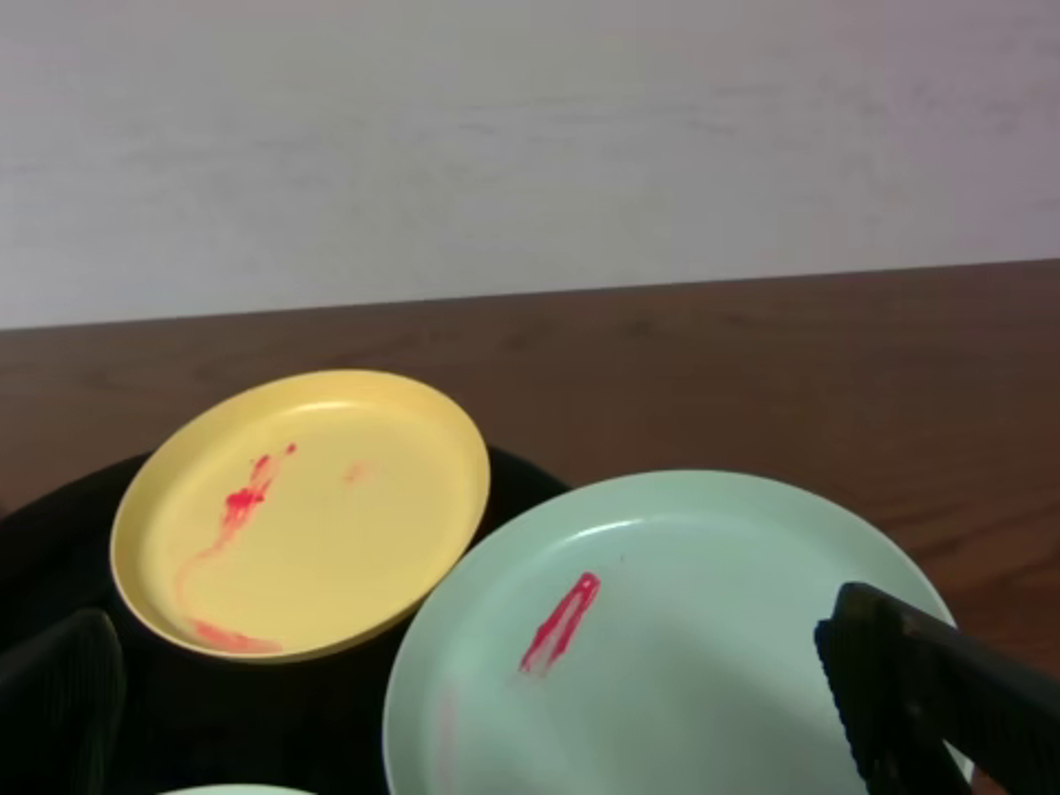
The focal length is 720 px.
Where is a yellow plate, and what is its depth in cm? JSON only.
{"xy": [305, 509], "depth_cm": 36.3}
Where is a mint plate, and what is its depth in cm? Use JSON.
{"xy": [681, 641], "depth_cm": 26.2}
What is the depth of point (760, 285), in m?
0.571
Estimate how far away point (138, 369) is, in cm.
55.0
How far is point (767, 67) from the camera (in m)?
0.488
